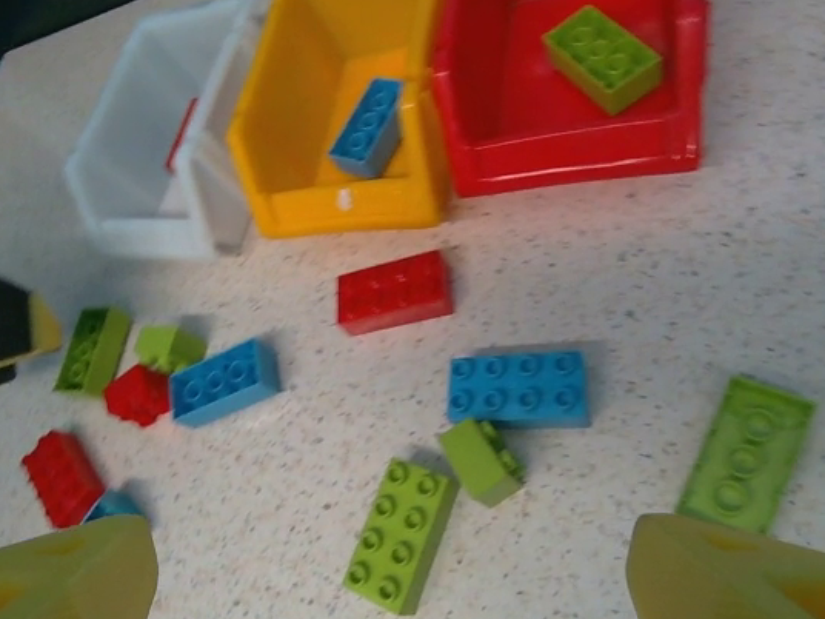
Q: Is the flat green brick at <745, 455> farther from the left or right edge of the photo?
A: left
Q: To stop the blue brick at <521, 390> from being pushed sideways into the flat green brick at <745, 455>, which side of the blue brick at <521, 390> should a stopper go on, left or right, as the camera sees it?
A: right
Q: Measuring the blue brick at <521, 390>'s sideways offset from the gripper along the camera's right-to-left axis, is it positive or negative?
A: negative
